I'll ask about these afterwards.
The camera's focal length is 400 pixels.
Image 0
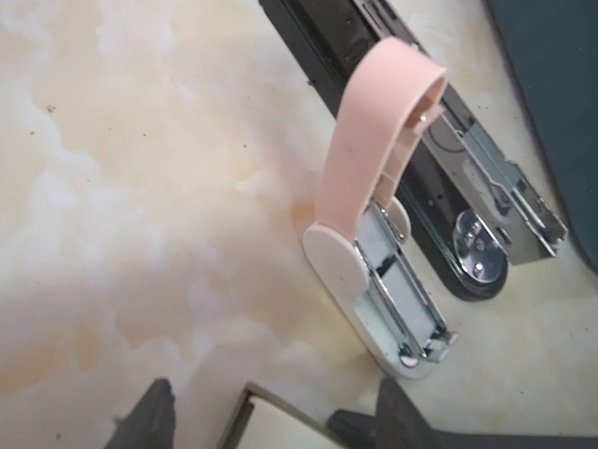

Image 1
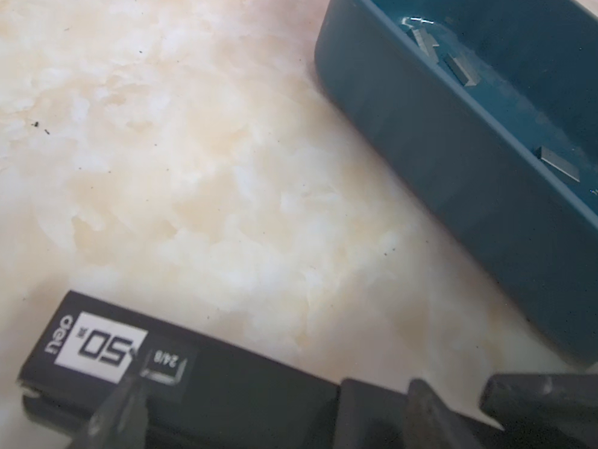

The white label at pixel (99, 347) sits eleven centimetres from the camera.
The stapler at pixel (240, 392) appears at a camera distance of eleven centimetres.
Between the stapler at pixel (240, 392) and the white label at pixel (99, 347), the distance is four centimetres.
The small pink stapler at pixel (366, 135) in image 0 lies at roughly ten centimetres from the camera.
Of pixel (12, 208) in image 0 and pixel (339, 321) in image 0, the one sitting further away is pixel (339, 321) in image 0.
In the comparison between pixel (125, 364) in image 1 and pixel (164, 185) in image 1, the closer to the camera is pixel (125, 364) in image 1.
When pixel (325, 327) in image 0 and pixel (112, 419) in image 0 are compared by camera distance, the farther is pixel (325, 327) in image 0.
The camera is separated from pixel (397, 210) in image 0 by fourteen centimetres.
